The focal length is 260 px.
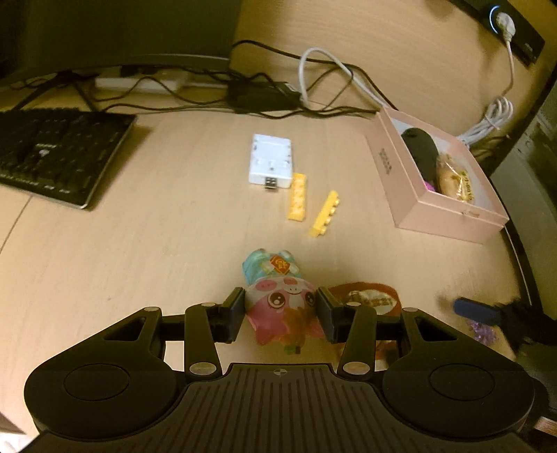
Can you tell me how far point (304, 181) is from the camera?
0.294 meters

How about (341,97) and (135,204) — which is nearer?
(135,204)

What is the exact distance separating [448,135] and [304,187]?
0.333m

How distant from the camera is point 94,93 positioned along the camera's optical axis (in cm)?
34.2

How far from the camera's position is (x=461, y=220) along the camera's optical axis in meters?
0.284

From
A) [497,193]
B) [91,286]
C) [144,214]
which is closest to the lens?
[91,286]

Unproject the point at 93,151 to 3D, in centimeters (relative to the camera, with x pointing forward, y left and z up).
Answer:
(22.4, 20.4, 8.6)

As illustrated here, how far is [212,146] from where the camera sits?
31.3 centimetres

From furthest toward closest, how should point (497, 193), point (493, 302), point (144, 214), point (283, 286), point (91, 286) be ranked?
point (497, 193), point (493, 302), point (144, 214), point (91, 286), point (283, 286)

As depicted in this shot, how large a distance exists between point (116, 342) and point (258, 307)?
7.7 centimetres

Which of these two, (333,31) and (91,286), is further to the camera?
(333,31)

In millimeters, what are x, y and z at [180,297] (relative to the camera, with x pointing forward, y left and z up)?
(201, 82, -56)

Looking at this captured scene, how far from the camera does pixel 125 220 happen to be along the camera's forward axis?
22.8 cm

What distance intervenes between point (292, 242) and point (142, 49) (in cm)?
30.5

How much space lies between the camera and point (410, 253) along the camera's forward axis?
0.926ft

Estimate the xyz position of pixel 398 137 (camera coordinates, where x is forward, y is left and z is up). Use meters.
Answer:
(0.316, -0.164, 0.127)

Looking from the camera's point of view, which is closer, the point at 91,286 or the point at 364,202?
the point at 91,286

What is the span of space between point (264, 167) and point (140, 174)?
144mm

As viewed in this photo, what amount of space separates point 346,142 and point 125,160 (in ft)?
1.046

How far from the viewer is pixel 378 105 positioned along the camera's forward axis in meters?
0.431

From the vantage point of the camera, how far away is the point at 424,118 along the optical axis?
0.433 m

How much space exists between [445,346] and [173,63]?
0.360 m

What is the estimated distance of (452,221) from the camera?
0.938 ft
